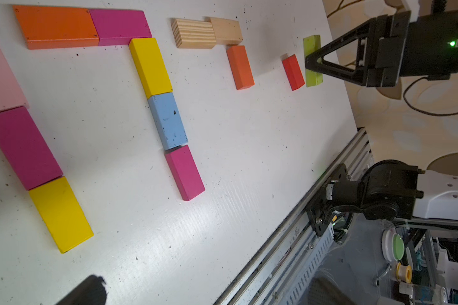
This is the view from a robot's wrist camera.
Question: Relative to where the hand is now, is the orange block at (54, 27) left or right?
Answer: Left.

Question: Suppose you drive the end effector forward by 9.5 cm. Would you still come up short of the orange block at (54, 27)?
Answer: Yes.

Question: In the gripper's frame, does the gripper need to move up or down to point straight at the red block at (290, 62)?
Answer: Up.

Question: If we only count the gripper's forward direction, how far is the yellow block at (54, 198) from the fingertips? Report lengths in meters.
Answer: 0.089 m.

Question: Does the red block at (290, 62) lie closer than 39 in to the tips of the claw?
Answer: Yes.

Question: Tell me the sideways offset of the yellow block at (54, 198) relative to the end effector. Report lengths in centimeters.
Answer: 13.3 cm left.

